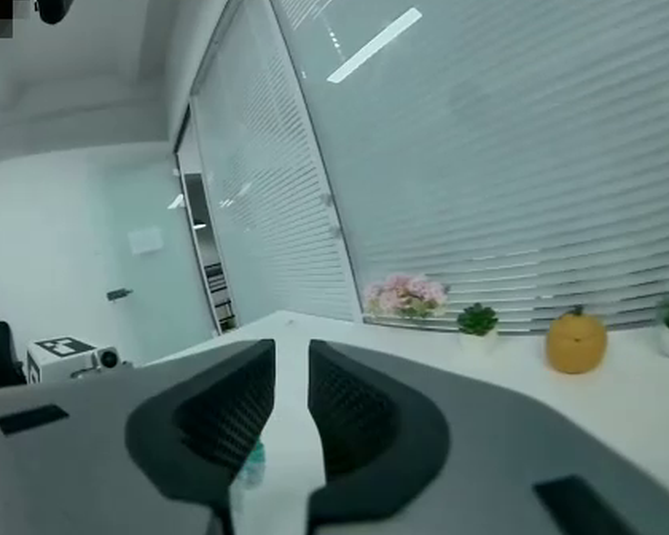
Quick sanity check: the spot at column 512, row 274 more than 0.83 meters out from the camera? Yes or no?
No
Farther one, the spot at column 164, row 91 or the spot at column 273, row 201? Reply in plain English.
For the spot at column 164, row 91 versus the spot at column 273, row 201, the deeper object is the spot at column 164, row 91.
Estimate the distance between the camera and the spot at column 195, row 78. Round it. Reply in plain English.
Along the camera's viewing axis, the spot at column 195, row 78 is 1.1 meters out.
